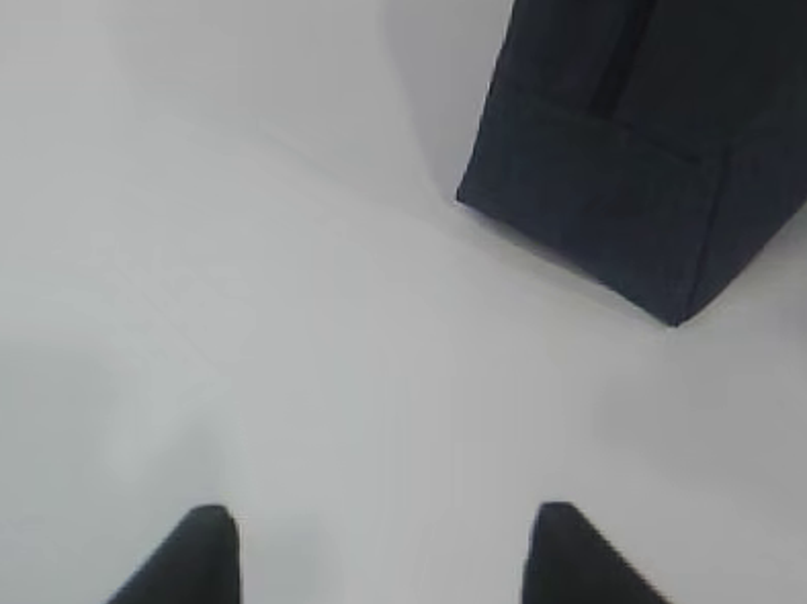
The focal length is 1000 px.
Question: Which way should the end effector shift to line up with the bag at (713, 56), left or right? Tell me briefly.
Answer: Relative to my fingers, the bag at (713, 56) is on my right.

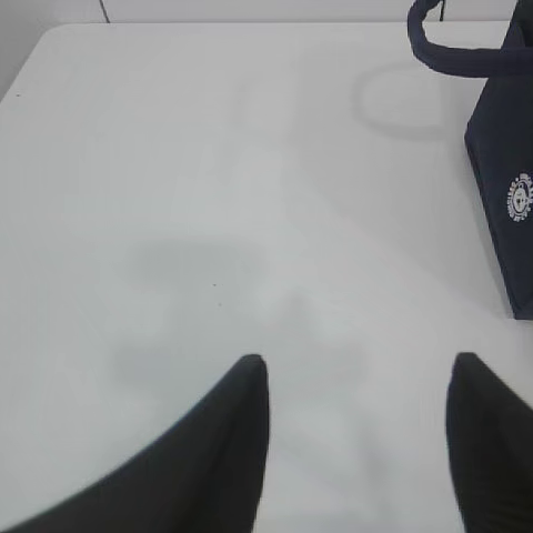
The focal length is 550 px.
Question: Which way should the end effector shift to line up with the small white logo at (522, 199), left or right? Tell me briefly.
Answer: Relative to my fingers, the small white logo at (522, 199) is on my right.

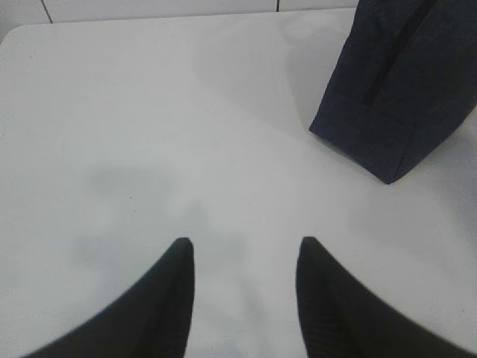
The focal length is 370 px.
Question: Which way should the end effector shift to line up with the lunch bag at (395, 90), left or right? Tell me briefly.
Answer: Relative to my fingers, the lunch bag at (395, 90) is on my right.

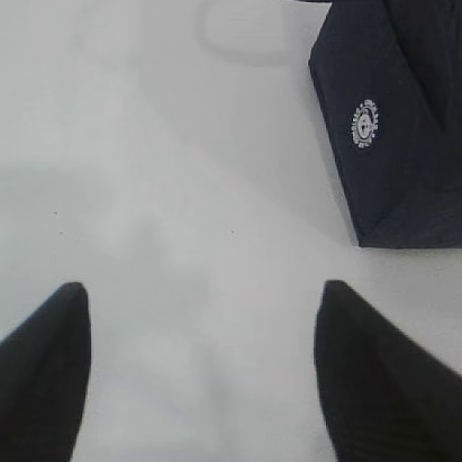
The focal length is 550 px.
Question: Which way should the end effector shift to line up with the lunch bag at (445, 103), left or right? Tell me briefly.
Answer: Relative to my fingers, the lunch bag at (445, 103) is on my right.

